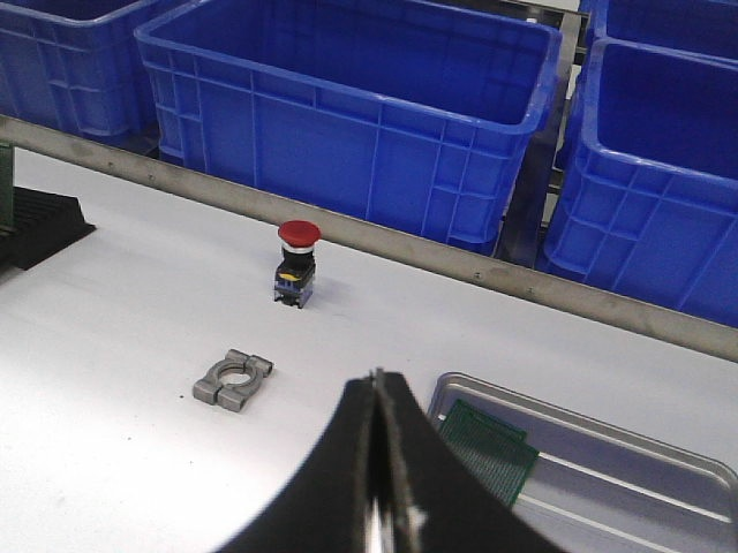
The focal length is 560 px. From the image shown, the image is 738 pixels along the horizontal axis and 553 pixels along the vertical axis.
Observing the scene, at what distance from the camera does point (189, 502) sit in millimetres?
357

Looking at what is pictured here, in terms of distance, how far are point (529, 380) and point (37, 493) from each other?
368 mm

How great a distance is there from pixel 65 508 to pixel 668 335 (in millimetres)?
518

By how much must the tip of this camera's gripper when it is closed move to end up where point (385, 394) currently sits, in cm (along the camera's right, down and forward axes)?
(0.2, -0.8, -1.5)

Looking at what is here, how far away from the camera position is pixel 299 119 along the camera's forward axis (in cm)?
56.0

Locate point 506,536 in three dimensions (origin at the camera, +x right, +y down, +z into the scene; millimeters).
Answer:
(15, 30, 63)

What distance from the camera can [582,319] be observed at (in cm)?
56.3

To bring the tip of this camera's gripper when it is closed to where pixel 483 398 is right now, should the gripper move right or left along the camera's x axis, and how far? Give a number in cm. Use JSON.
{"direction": "right", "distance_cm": 8.9}

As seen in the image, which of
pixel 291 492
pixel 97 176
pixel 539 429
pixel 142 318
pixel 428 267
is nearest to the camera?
pixel 291 492

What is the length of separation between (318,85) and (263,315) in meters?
0.22

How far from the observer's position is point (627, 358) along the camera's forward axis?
52.4cm

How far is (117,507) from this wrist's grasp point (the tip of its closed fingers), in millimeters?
303

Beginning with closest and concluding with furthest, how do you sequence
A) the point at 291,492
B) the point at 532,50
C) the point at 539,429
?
the point at 291,492, the point at 539,429, the point at 532,50

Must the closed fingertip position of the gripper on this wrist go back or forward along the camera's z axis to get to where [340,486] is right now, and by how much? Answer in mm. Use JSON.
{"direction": "back", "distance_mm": 42}

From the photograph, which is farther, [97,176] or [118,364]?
[97,176]

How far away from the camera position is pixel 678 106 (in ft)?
2.22

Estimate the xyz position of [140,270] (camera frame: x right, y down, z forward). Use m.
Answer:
(-0.224, 0.005, 0.544)

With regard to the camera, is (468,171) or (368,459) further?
(468,171)

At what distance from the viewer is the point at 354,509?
0.07 meters

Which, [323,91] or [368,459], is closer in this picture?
[368,459]

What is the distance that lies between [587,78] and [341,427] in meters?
0.59

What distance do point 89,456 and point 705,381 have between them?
0.50 meters

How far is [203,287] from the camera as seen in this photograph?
0.53 m

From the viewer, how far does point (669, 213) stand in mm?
488

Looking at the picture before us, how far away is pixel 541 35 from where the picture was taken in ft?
2.41

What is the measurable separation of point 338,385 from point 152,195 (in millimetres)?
365

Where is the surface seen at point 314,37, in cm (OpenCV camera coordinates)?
(-9.0, -34.5, 86.1)
